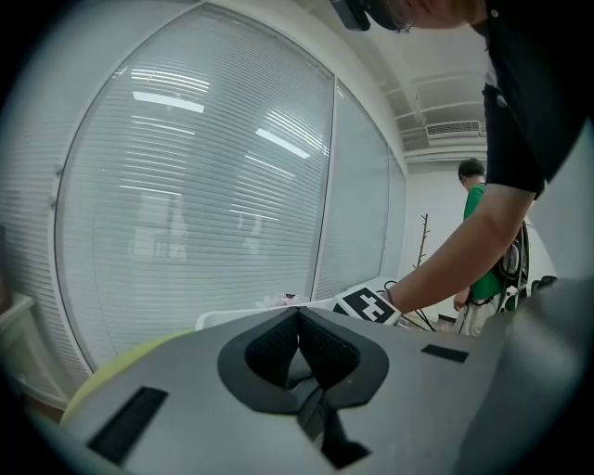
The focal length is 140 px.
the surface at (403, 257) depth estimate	1998 millimetres
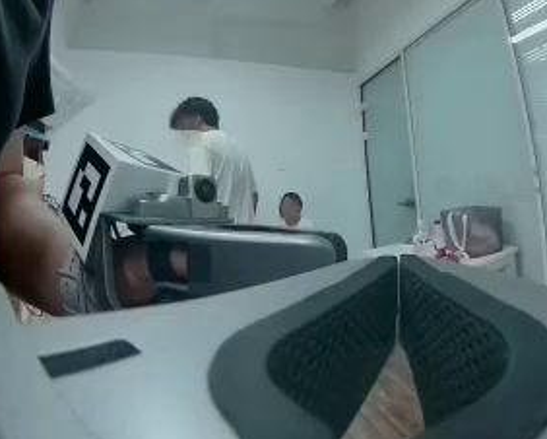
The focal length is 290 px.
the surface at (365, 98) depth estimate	2835 millimetres
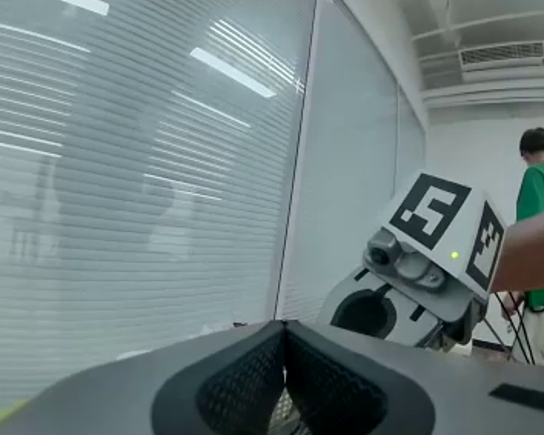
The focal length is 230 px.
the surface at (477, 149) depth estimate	1959 millimetres
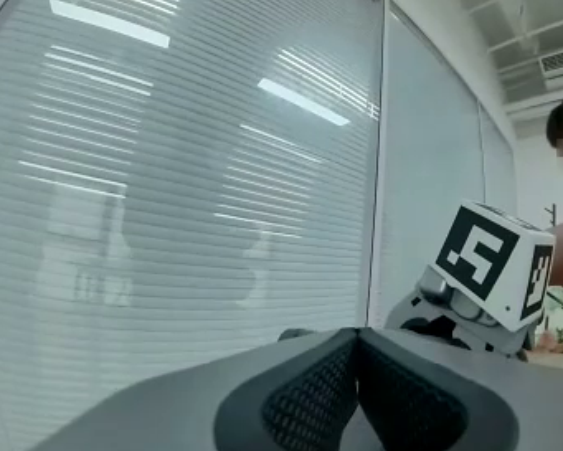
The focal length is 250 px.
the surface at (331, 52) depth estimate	679 millimetres
